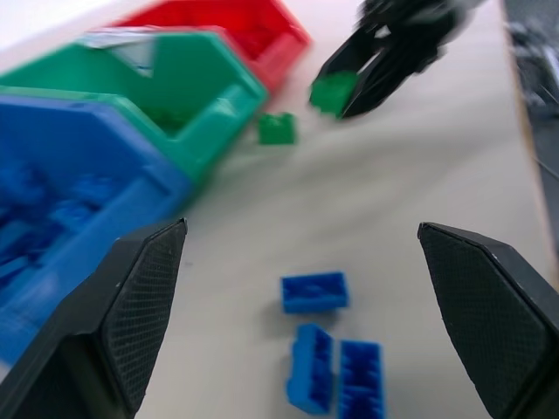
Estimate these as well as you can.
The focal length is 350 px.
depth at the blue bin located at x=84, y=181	0.22 m.
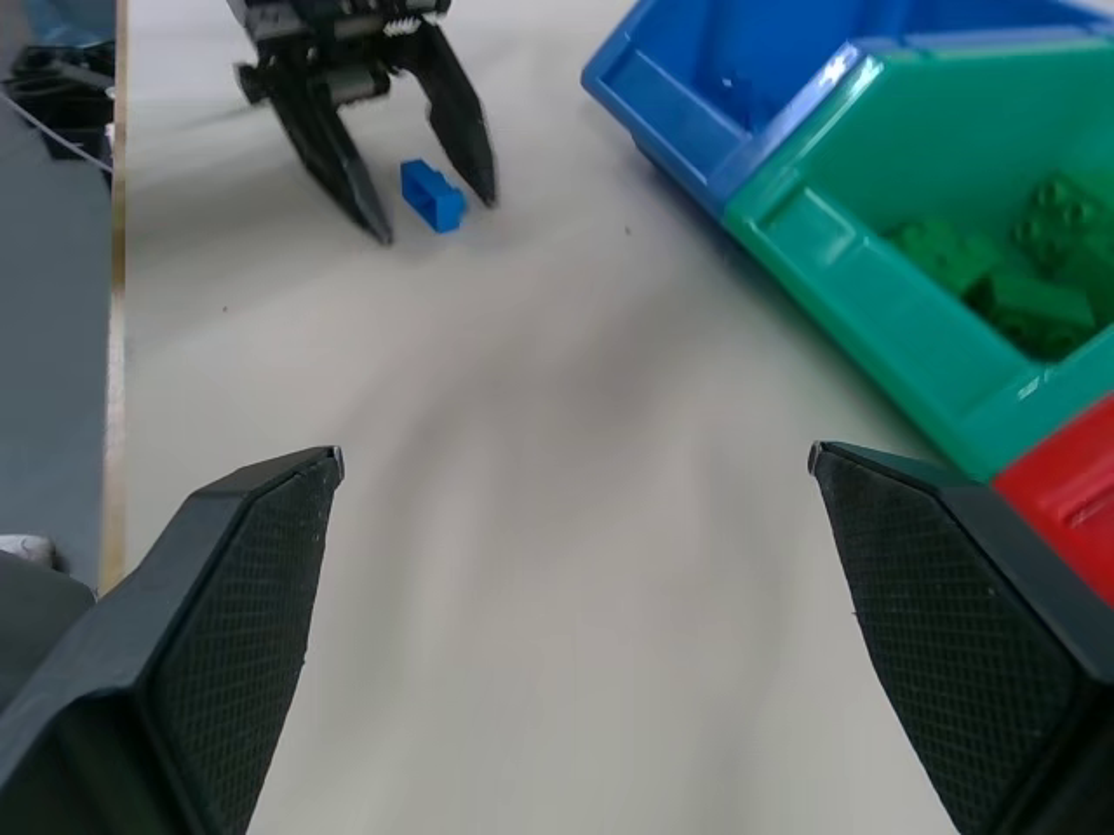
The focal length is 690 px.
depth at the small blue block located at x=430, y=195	0.26 m.
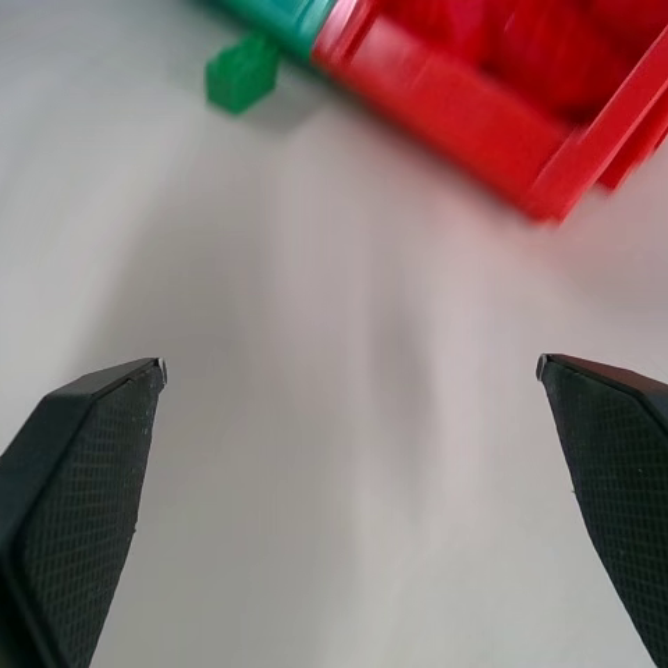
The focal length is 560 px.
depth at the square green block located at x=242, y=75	0.23 m.
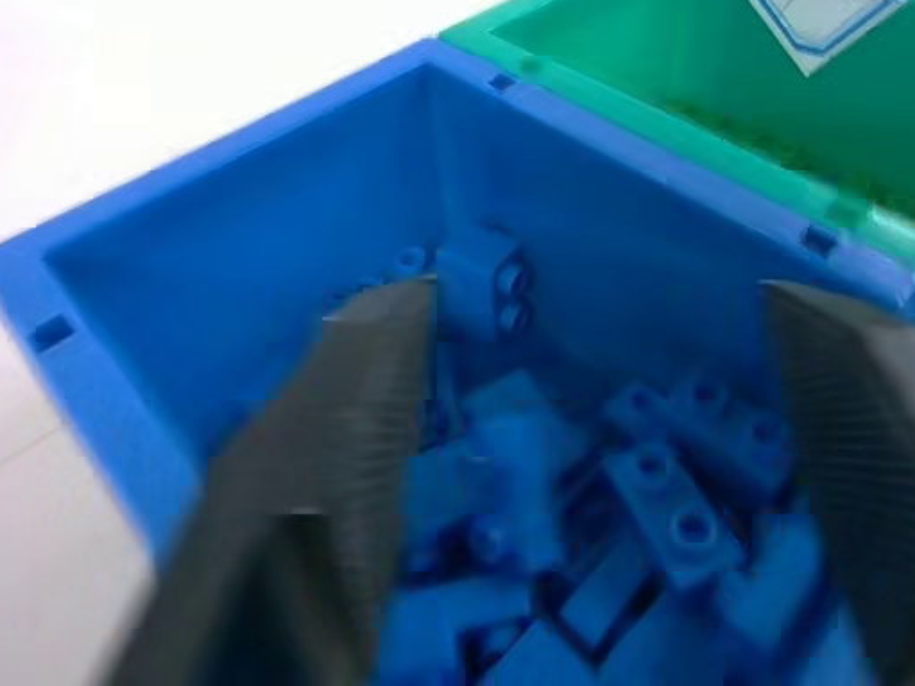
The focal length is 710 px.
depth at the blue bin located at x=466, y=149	0.20 m.
